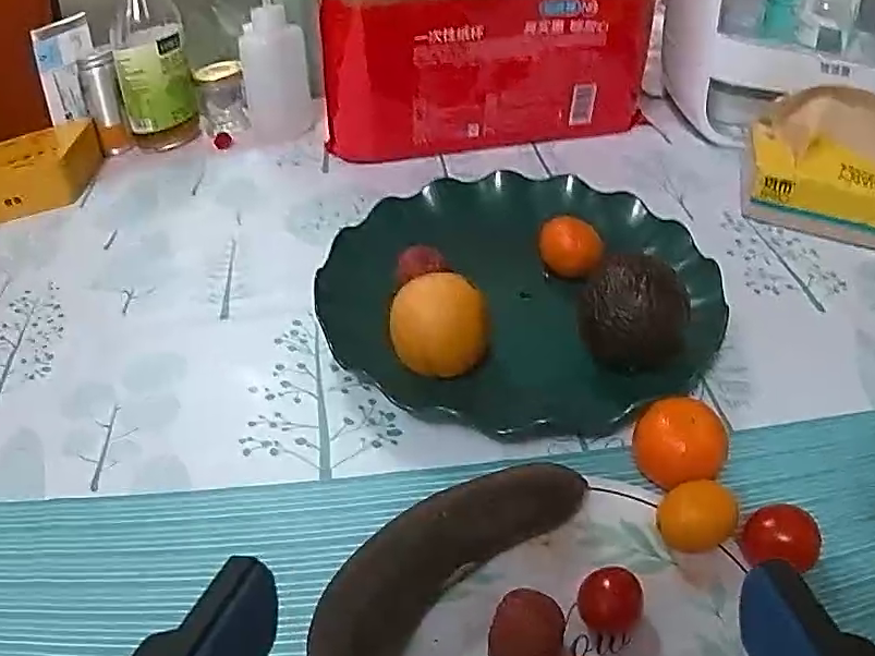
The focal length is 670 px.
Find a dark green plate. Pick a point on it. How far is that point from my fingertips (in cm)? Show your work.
Where the fingertips would meet: pixel (499, 563), depth ≈ 13.1 cm
Dark green plate: pixel (537, 380), depth ≈ 35.7 cm
Forward = object depth - fingertip depth = 35.7 - 13.1 = 22.6 cm
Right of the fingertips ≈ 2.0 cm
Down from the fingertips ≈ -3.9 cm
Total distance = √(forward² + right² + down²) = √(22.6² + 2.0² + (-3.9)²) = 23.0 cm
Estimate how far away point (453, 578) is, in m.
0.27
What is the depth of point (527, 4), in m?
0.46
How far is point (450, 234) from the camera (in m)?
0.45
